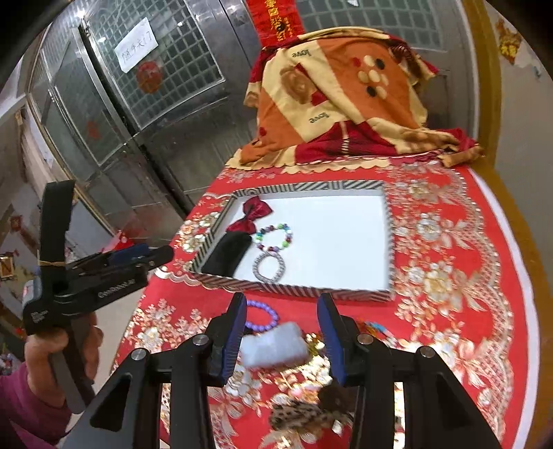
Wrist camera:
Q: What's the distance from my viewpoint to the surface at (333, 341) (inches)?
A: Maybe 3.3 inches.
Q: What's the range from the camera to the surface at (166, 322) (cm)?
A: 34.7 centimetres.
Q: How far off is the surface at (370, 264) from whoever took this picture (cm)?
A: I'd say 29.7 centimetres.
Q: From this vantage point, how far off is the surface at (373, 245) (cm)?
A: Depth: 31.6 centimetres.
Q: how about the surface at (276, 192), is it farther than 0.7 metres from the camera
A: no
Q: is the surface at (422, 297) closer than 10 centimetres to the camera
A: no
